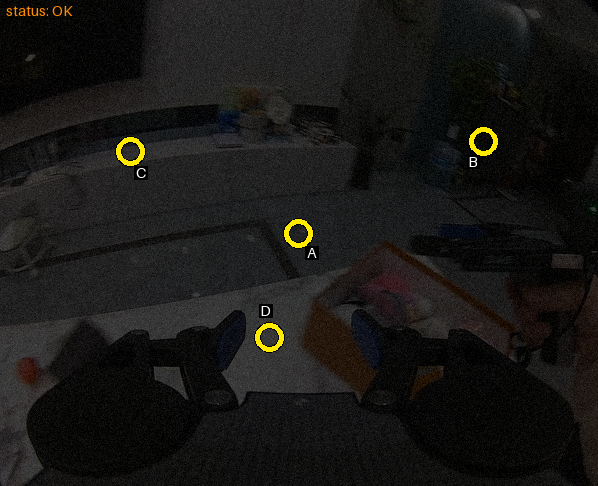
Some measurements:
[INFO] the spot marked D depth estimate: 0.40 m
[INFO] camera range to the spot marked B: 1.88 m
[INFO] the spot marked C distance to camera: 1.16 m
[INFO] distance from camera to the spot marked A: 1.31 m
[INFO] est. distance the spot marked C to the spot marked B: 2.54 m
